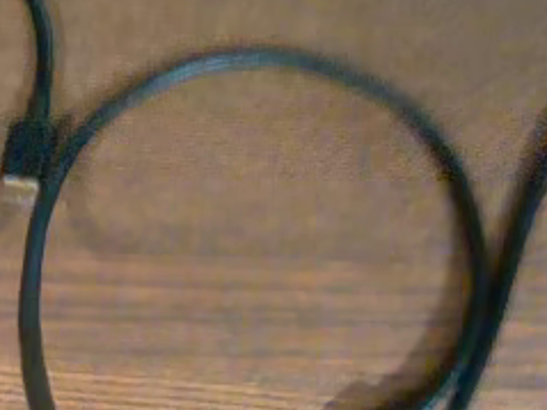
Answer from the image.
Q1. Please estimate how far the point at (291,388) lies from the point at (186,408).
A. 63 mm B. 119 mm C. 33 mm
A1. C

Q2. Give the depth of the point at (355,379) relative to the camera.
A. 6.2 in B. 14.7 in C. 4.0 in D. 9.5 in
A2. D

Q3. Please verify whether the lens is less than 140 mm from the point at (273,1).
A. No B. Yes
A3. A

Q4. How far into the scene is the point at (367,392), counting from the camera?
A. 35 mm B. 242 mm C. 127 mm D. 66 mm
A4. B

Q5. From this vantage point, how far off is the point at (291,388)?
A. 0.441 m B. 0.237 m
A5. B

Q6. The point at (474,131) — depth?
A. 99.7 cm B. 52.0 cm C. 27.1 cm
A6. C

